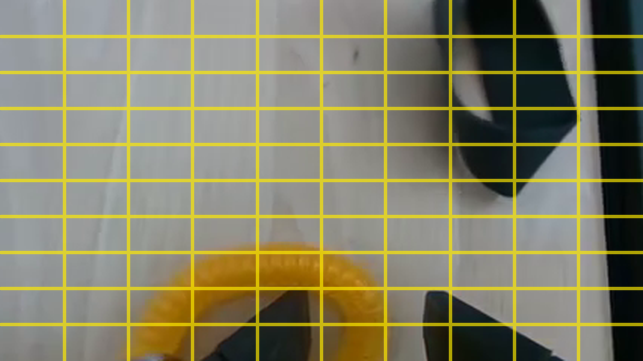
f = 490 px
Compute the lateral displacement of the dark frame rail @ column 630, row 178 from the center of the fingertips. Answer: Looks like 6.7 centimeters right.
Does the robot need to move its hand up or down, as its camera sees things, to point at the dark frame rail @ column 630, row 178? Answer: The answer is up.
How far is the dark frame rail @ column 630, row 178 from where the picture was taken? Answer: Looks like 12.1 centimeters.
